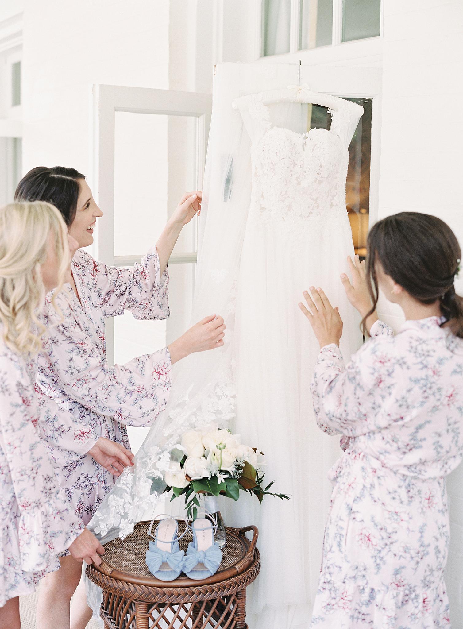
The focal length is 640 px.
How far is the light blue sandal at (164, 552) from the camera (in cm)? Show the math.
Opposite edges: (169, 517), (161, 580)
Physical size ≈ 16.5 cm
Apparent size = √((169 − 161)² + (580 − 517)²) = 64 px
Distance from the camera = focal length × physical size / apparent size = 640 × 16.5 / 64 = 165.0 cm
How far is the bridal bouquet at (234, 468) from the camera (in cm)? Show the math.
Opposite edges: (171, 497), (289, 497)
Physical size ≈ 31.5 cm
Apparent size = 289 − 171 = 118 px
Distance from the camera = focal length × physical size / apparent size = 640 × 31.5 / 118 = 170.8 cm
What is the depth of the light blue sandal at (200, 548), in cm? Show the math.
Opposite edges: (208, 519), (194, 579)
Physical size ≈ 15.8 cm
Apparent size = √((208 − 194)² + (579 − 519)²) = 62 px
Distance from the camera = focal length × physical size / apparent size = 640 × 15.8 / 62 = 163.1 cm
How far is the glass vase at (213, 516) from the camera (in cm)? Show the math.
Opposite edges: (206, 493), (221, 548)
Physical size ≈ 16.0 cm
Apparent size = √((221 − 206)² + (548 − 493)²) = 57 px
Distance from the camera = focal length × physical size / apparent size = 640 × 16.0 / 57 = 179.6 cm
